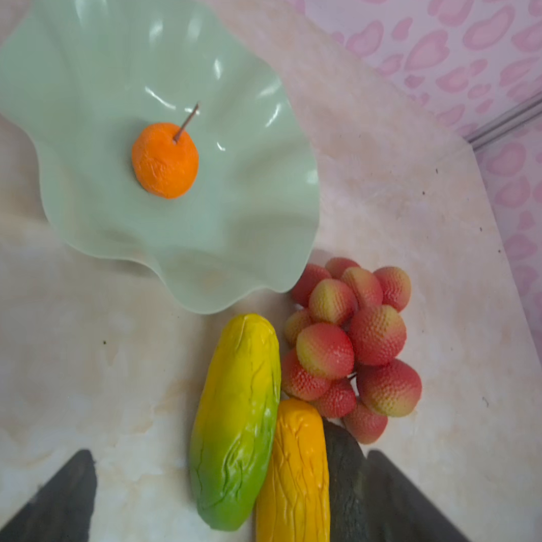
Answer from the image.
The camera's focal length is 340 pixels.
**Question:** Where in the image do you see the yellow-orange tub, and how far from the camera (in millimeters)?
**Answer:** Not in this picture.

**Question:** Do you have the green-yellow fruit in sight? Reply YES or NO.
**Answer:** YES.

